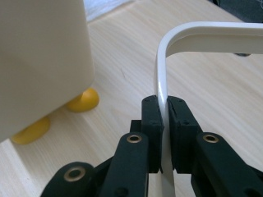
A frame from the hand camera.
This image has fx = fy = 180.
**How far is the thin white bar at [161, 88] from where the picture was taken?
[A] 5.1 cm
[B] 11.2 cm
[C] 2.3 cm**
[B] 11.2 cm

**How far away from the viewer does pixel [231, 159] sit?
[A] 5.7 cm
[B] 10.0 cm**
[A] 5.7 cm

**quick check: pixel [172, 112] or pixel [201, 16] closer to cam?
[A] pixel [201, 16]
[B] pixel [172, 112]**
[B] pixel [172, 112]

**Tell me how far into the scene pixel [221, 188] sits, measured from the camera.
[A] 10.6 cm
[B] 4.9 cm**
[B] 4.9 cm

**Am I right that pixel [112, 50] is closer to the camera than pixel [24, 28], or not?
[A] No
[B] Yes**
[A] No

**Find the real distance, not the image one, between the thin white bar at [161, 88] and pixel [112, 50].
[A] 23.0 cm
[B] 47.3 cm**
[A] 23.0 cm

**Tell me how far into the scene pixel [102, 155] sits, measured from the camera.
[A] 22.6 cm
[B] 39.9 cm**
[A] 22.6 cm

